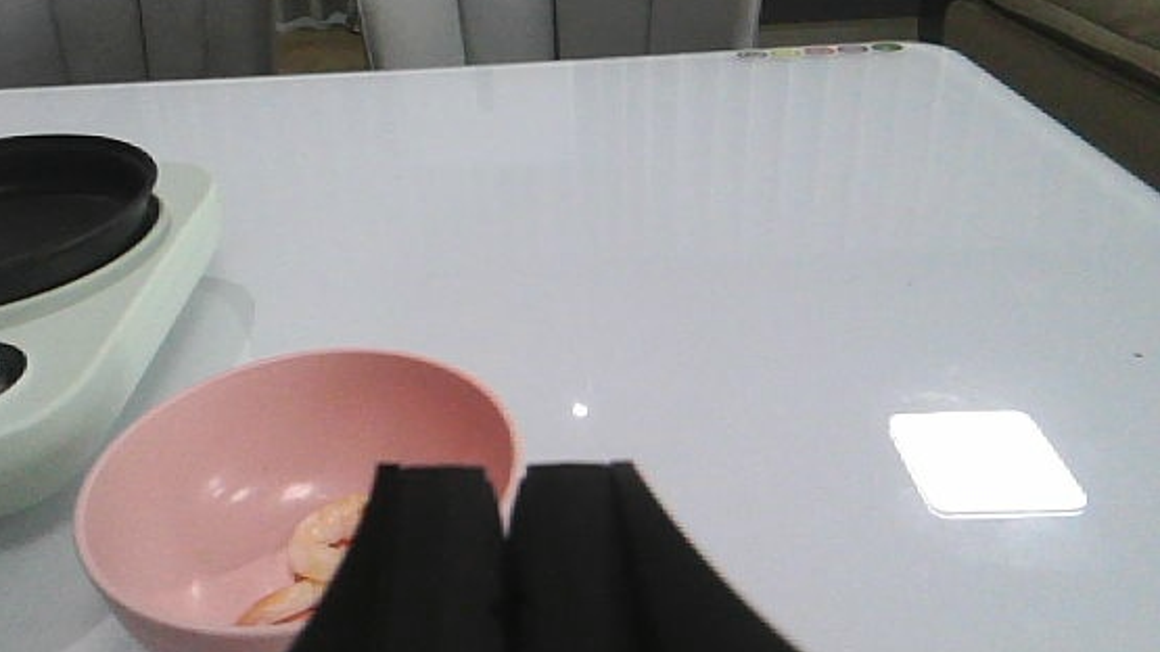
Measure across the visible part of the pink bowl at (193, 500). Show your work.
Actual size ≈ 13.7 cm
Edge pixels: (115, 613), (452, 369)
Size in pixels = √((452 − 115)² + (613 − 369)²) = 416 px
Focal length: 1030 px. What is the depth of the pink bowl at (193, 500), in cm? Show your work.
Depth = focal length × actual size ÷ size in pixels = 1030 × 13.7 ÷ 416 = 33.9 cm
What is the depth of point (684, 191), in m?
0.648
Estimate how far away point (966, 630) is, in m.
0.328
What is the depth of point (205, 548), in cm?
34.8
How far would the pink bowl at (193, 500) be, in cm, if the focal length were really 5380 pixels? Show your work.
Depth = focal length × actual size ÷ size in pixels = 5380 × 13.7 ÷ 416 = 177.2 cm
